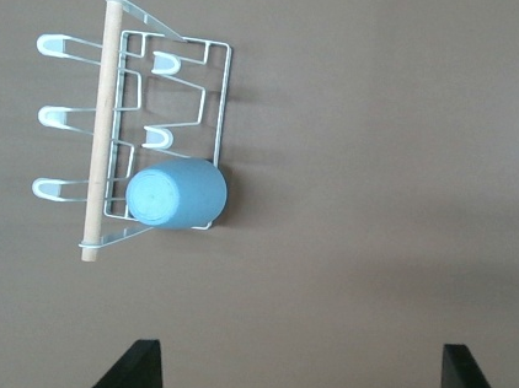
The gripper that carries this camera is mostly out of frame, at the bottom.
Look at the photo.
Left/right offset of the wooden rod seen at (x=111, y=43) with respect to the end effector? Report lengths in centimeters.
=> 18.3 centimeters to the left
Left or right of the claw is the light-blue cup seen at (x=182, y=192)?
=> left
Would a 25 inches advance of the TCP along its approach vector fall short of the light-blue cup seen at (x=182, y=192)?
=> nope
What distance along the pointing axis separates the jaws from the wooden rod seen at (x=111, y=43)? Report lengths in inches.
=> roughly 10.4 inches
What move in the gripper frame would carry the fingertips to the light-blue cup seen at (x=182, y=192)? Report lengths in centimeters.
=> 13.0 centimeters to the left, then 3.6 centimeters up, then 28.5 centimeters forward
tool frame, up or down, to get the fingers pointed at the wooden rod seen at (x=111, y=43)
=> up
